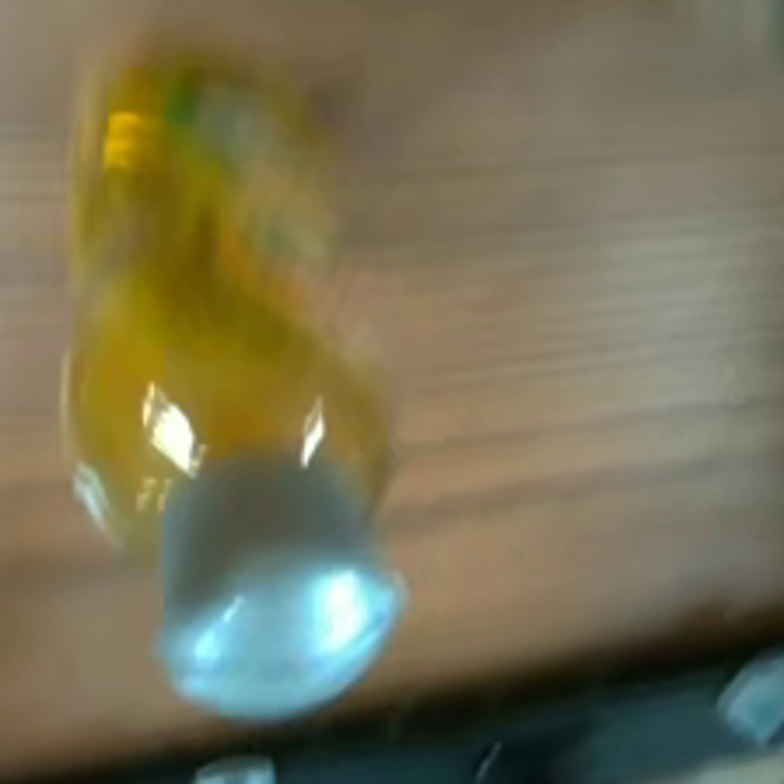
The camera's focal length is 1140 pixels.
the silver cap physical width = 3.1 centimeters
the silver cap distance from lens = 14.6 centimeters
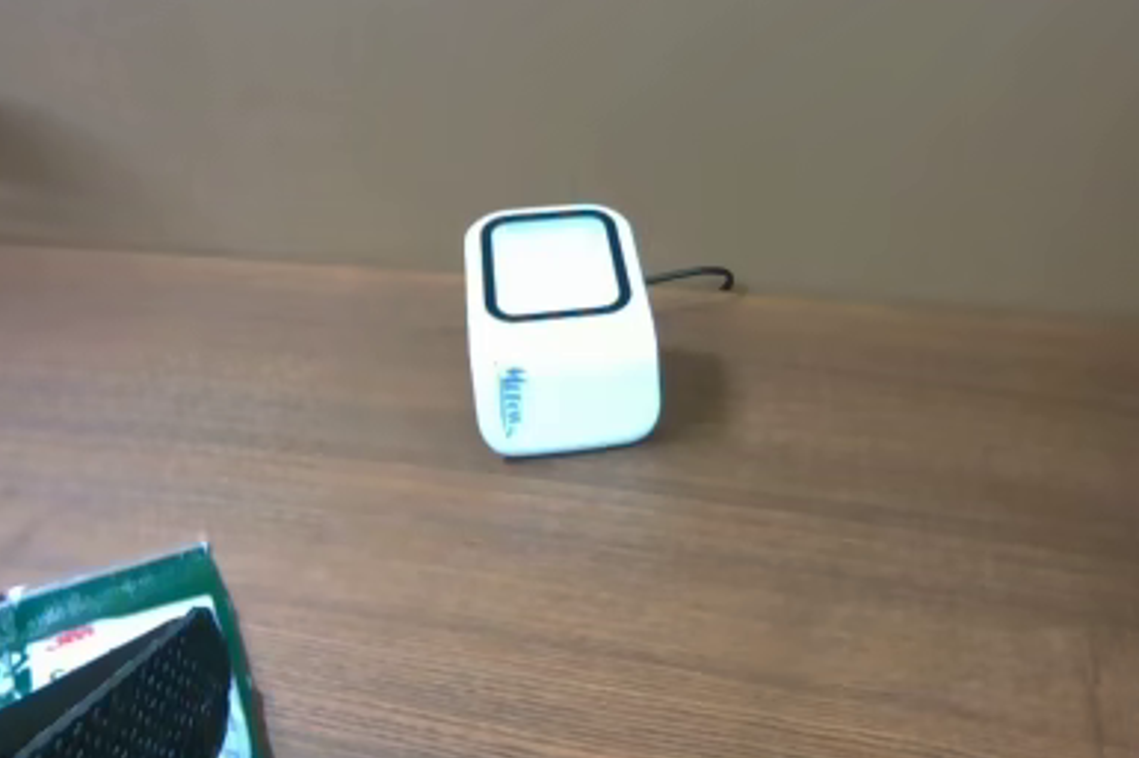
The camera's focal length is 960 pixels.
the white scanner physical width = 8.7 centimeters
the white scanner distance from lens = 45.6 centimeters
